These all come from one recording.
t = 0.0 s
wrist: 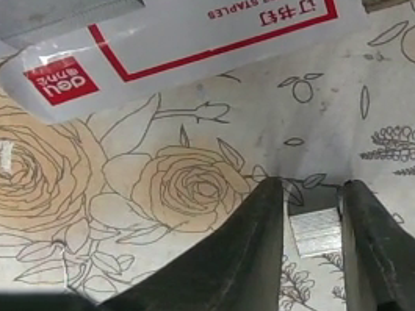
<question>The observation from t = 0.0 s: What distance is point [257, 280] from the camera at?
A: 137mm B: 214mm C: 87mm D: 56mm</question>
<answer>C</answer>
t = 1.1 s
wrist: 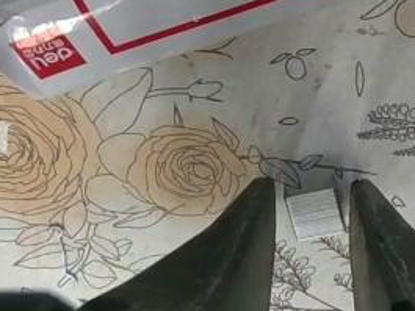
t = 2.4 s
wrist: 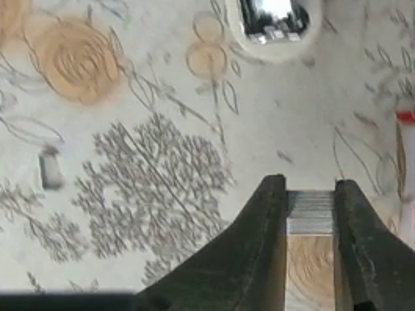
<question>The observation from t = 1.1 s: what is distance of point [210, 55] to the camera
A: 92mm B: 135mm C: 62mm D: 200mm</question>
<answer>B</answer>
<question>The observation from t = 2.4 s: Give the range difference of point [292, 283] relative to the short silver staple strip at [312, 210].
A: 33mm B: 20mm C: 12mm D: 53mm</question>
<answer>D</answer>
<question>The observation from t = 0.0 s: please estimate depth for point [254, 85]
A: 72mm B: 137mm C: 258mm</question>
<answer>B</answer>
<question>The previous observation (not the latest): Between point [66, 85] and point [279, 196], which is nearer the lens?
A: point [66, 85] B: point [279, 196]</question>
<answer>A</answer>
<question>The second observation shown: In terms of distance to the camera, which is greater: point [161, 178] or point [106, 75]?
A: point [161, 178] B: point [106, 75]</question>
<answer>A</answer>
